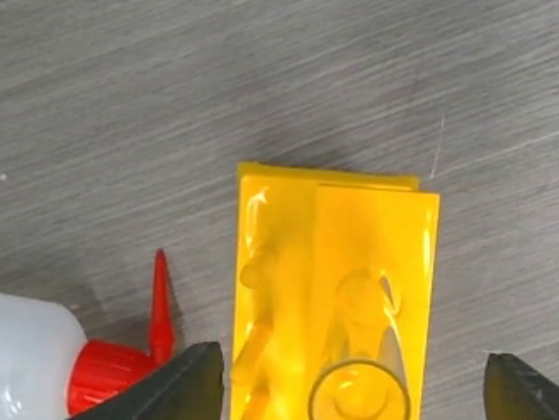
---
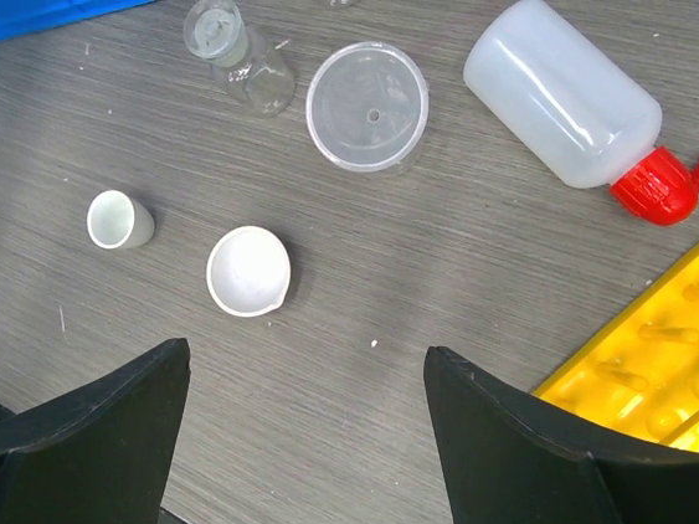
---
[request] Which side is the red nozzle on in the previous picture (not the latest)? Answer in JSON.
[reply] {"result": "left"}
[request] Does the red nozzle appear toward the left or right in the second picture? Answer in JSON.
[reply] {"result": "right"}
